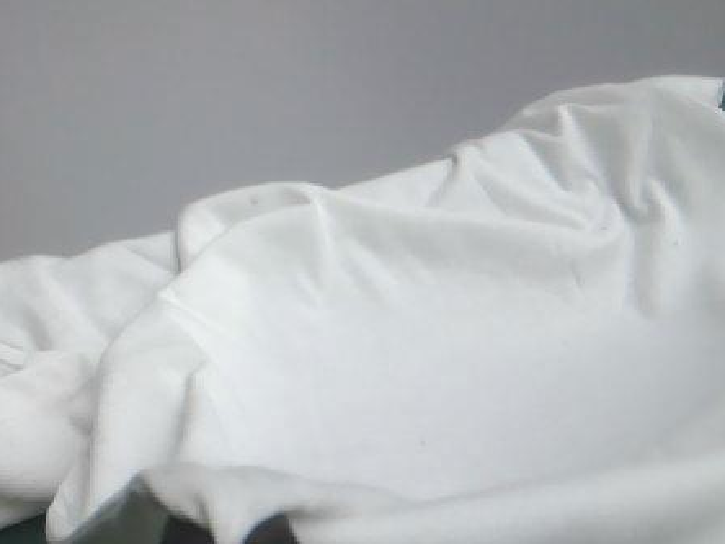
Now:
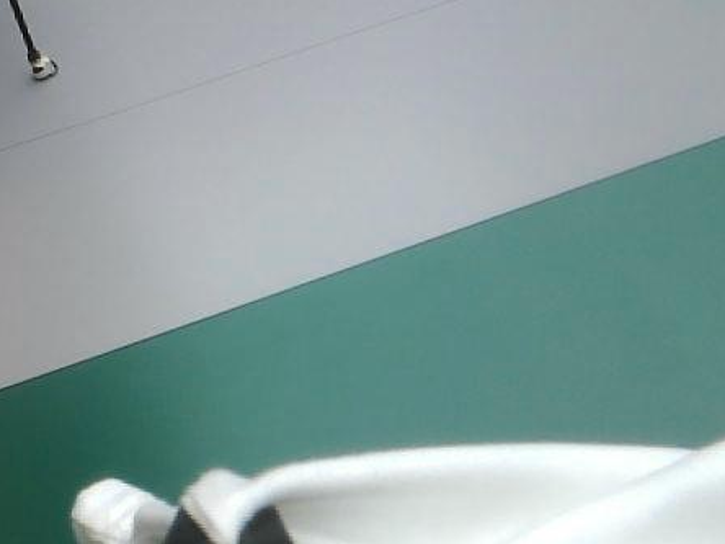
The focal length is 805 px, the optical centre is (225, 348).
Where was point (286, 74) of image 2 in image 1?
out of view
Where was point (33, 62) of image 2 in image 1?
out of view
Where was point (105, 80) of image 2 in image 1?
out of view
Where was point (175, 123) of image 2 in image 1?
out of view
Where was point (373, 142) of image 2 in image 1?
out of view
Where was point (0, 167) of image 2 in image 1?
out of view
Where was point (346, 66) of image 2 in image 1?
out of view
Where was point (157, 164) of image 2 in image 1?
out of view
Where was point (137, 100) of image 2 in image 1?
out of view
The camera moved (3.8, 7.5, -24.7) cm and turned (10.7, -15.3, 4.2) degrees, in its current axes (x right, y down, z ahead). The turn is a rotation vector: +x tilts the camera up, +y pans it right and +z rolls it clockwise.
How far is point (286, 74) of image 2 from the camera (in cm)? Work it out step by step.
Same point in image 1: out of view, so can't triangulate
Estimated depth ≈ 226.5 cm
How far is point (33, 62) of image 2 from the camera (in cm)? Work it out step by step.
Same point in image 1: out of view, so can't triangulate
Estimated depth ≈ 248.4 cm
